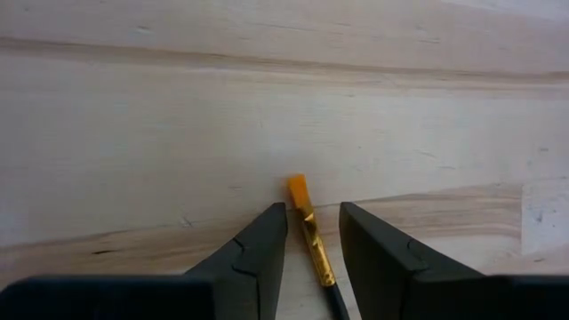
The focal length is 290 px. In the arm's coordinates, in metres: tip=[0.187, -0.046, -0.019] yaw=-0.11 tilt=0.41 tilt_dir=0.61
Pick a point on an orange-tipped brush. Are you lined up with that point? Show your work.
Orange-tipped brush: pixel (297, 181)
Going straight down, the gripper lands at: (313, 213)
Gap right in the picture ≈ -0.007 m
Gap up in the picture ≈ 0.012 m
Picture right, in the arm's axes = (cos(yaw), sin(yaw)) = (cos(-0.11), sin(-0.11)) = (0.994, -0.110)
Picture up, in the arm's axes = (-sin(yaw), cos(yaw)) = (0.110, 0.994)
Move = gap right × picture right + gap up × picture up = -0.007 × (0.994, -0.110) + 0.012 × (0.110, 0.994) = (-0.006, 0.013) m
Target = tip + move = (0.187, -0.046) + (-0.006, 0.013) = (0.181, -0.033) m
Length of the move = √((-0.006)² + 0.013²) = 0.014 m
Lined up (within 0.02 m)? 0.014 < 0.02, so yes
